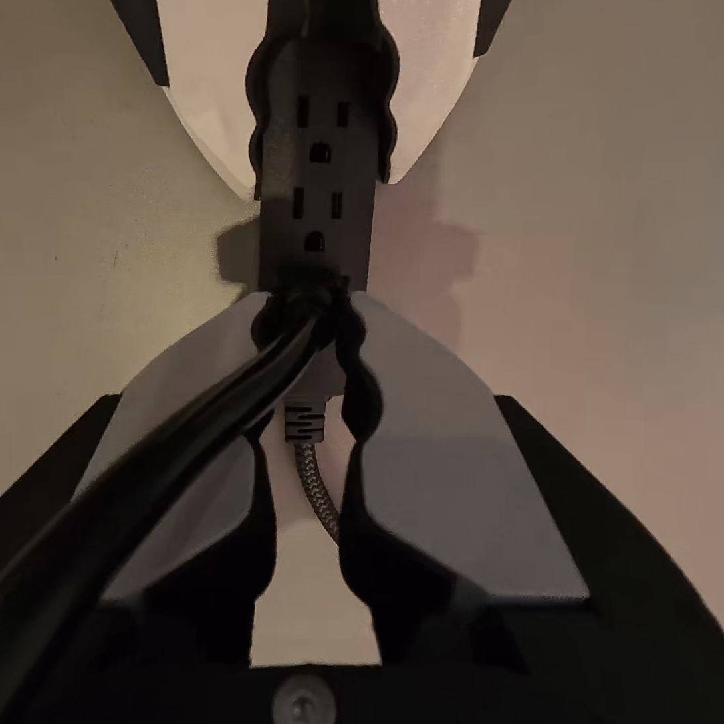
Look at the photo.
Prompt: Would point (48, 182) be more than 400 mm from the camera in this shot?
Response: nope

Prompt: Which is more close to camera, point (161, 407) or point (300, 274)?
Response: point (161, 407)

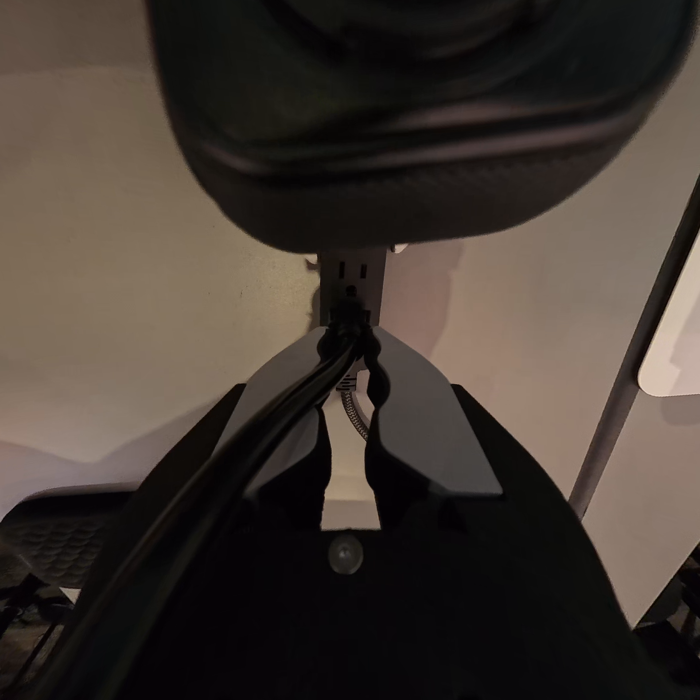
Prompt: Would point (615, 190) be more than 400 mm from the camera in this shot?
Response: nope

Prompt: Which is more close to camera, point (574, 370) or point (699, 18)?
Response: point (699, 18)

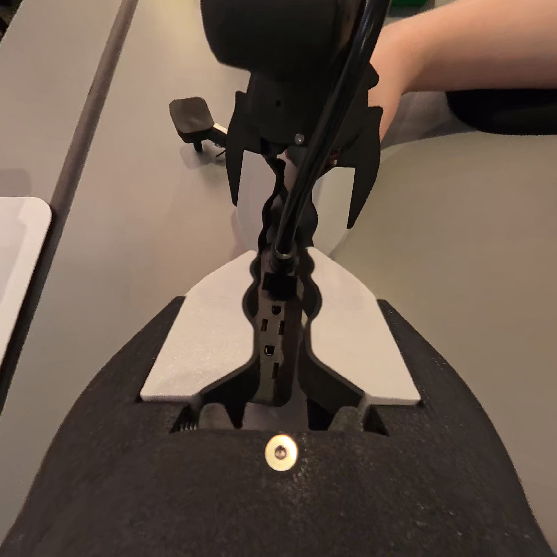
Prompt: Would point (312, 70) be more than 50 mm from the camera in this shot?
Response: yep

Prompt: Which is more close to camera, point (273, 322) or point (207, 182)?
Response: point (273, 322)

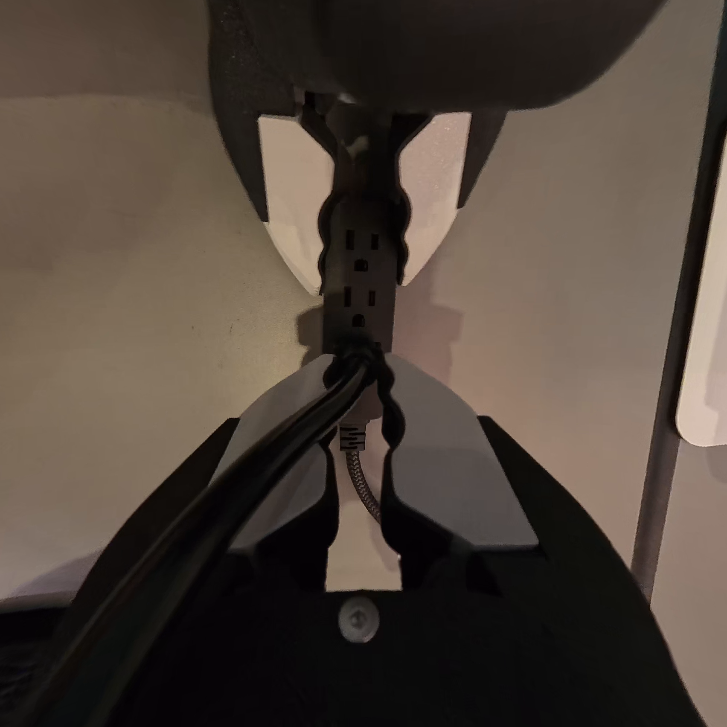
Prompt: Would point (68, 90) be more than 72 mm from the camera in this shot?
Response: yep

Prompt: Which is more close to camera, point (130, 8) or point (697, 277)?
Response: point (130, 8)

